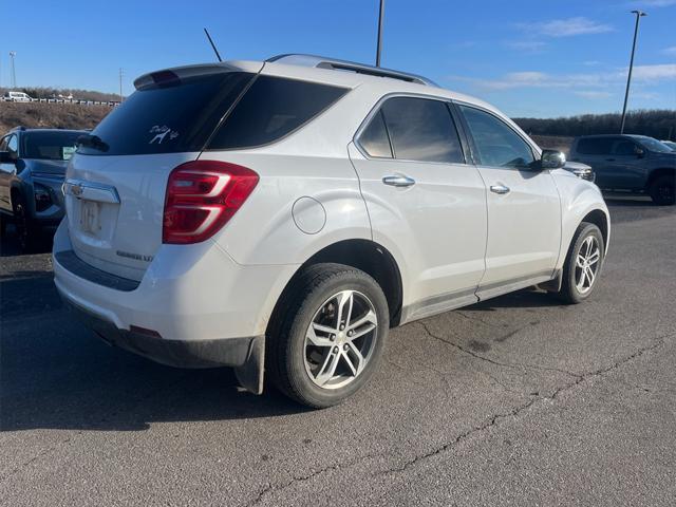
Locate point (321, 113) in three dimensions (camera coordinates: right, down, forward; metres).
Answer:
(-0.09, -0.80, 3.26)

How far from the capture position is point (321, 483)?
260 centimetres

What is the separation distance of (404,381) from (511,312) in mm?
1950

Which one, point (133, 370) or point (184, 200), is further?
point (133, 370)

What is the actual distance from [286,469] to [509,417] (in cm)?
133

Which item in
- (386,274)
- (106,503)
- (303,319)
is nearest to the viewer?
(106,503)

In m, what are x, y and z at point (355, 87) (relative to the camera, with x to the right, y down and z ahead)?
(0.11, -1.01, 3.48)

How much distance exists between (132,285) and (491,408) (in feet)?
6.95

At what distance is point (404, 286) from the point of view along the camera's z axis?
142 inches

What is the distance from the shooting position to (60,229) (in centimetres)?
377

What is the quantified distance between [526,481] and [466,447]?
361mm

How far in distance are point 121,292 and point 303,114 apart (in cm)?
135

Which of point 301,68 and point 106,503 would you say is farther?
point 301,68

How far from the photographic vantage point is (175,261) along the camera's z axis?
268 cm

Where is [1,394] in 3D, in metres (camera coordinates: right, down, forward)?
(-1.99, 0.83, 3.40)

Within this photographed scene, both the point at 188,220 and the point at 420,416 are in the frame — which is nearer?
the point at 188,220

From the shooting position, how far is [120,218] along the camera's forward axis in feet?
9.77

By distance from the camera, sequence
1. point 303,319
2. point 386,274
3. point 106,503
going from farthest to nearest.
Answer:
1. point 386,274
2. point 303,319
3. point 106,503

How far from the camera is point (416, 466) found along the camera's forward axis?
2.75 meters

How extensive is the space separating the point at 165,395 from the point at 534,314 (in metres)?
3.32

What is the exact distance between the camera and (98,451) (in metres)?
2.81

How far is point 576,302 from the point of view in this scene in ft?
17.9

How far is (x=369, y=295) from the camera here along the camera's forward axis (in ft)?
10.9
